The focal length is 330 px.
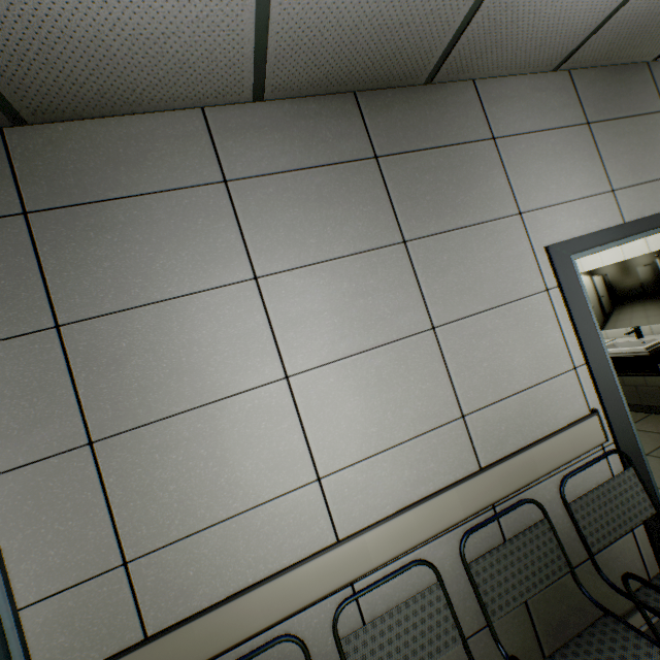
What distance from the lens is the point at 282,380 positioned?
1525 millimetres

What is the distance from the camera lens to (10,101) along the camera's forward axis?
4.13ft

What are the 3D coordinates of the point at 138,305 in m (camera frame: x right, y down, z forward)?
(-0.82, -0.10, 1.41)

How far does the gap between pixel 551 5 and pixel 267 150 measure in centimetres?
158

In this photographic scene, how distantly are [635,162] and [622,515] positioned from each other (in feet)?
7.55

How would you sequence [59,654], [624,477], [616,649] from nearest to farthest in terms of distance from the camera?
[59,654], [616,649], [624,477]

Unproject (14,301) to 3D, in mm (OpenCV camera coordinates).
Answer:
(-1247, -112, 1306)

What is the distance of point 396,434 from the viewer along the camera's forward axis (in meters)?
1.63

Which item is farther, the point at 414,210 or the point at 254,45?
the point at 414,210

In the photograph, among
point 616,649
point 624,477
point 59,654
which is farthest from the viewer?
point 624,477

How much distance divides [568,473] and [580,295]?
40.8 inches

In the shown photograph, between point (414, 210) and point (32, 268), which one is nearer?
point (32, 268)

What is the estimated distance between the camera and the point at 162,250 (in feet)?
4.81

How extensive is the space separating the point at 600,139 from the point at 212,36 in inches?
98.5

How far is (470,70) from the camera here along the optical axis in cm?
192

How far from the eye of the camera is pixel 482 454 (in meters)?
1.73

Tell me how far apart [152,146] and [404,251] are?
1.31 m

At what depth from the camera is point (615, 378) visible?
202cm

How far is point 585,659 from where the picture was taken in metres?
1.37

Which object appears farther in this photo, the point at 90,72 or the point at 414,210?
the point at 414,210

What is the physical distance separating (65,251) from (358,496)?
5.47 ft

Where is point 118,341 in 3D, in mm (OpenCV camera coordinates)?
(-885, 50, 1378)

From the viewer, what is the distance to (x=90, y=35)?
1.13 m
